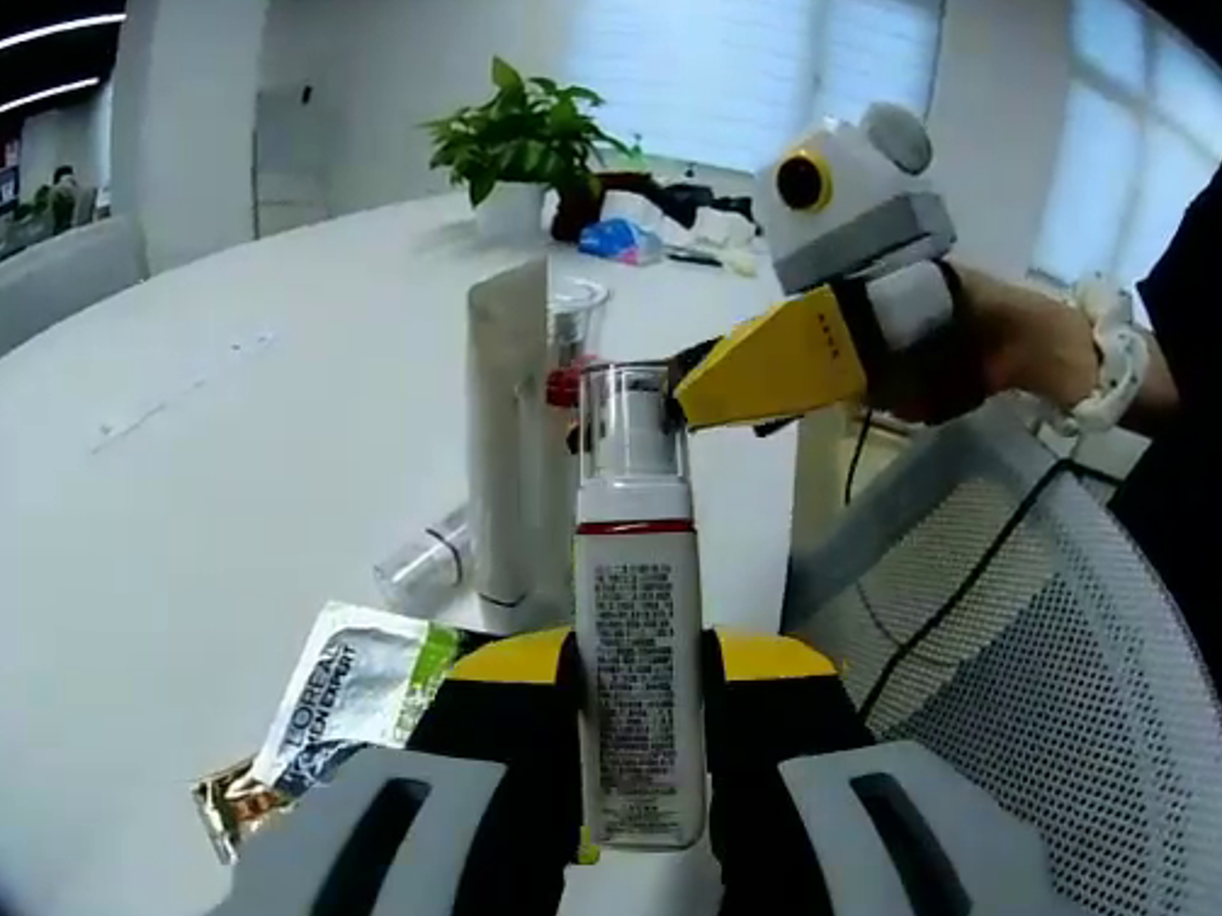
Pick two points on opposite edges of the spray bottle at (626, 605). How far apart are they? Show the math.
True span ≈ 2.7 cm
Edges: (575, 607), (697, 603)
Apparent span = √((697 − 575)² + (607 − 603)²) = 122 px
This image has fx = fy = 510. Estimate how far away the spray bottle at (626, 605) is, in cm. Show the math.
Distance = focal length × true span ÷ apparent span = 510 × 2.7 ÷ 122 = 11.3 cm
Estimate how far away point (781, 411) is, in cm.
11.3
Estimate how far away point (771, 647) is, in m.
0.093
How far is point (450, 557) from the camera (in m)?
0.258
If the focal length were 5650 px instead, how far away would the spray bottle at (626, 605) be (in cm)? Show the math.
Distance = focal length × true span ÷ apparent span = 5650 × 2.7 ÷ 122 = 125.0 cm
